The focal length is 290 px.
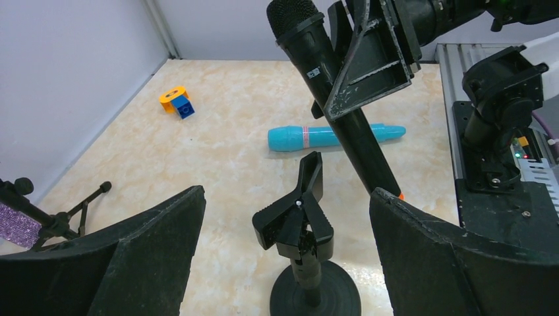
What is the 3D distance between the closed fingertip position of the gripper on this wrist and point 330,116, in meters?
0.134

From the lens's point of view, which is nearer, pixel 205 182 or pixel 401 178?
pixel 401 178

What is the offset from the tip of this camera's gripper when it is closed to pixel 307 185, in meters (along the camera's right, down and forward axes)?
(0.016, -0.001, 0.047)

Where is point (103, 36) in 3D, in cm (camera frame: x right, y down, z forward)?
(-41.8, -28.1, 65.0)

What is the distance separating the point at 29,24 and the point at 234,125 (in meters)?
0.407

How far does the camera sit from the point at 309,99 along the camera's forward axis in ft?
1.979

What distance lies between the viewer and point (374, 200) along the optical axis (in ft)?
0.456

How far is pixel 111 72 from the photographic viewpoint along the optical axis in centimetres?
68.3

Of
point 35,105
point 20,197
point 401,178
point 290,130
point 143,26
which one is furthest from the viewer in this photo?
point 143,26

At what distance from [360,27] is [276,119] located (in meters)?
0.342

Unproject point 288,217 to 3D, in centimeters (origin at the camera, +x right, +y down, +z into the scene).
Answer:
(0.3, 3.7, 18.0)

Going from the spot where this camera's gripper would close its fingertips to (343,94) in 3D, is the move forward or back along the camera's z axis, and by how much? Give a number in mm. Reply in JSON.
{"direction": "forward", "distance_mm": 111}

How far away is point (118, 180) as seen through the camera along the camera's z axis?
53.3cm

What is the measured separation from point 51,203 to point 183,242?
0.555m

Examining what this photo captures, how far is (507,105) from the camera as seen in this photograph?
1.152 ft

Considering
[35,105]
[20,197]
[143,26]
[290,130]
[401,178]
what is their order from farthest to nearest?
[143,26]
[35,105]
[290,130]
[401,178]
[20,197]

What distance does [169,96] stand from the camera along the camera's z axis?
0.632 metres

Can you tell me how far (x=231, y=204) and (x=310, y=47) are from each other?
293 mm

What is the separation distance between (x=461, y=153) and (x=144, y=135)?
603 mm

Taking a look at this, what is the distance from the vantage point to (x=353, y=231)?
15.86 inches

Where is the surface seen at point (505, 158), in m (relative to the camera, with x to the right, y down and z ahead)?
(0.335, 0.001, 0.426)

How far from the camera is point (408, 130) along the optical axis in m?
0.510

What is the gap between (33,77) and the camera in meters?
0.525

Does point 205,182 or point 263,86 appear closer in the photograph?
point 205,182

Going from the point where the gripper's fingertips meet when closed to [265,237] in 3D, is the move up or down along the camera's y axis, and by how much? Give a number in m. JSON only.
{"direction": "down", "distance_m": 0.030}

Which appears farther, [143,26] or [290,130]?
[143,26]

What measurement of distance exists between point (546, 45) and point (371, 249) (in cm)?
32.9
